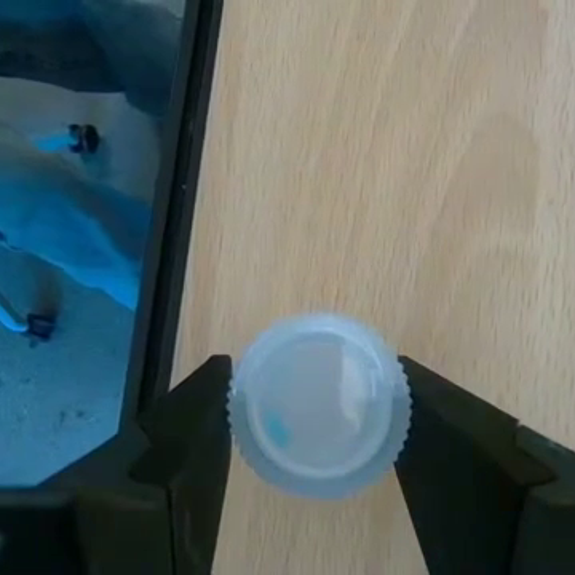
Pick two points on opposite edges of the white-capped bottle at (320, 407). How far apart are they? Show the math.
Actual size ≈ 3.1 cm
Edges: (320, 313), (320, 497)
Size in pixels = 497 − 313 = 184 px
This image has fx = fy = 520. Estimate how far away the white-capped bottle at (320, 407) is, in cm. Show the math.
Distance from the camera = focal length × actual size ÷ size in pixels = 520 × 3.1 ÷ 184 = 8.8 cm
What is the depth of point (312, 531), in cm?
14.9
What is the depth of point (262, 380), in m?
0.089
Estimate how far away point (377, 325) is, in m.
0.155
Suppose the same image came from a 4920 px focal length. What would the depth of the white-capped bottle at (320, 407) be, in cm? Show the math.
Distance from the camera = focal length × actual size ÷ size in pixels = 4920 × 3.1 ÷ 184 = 82.9 cm
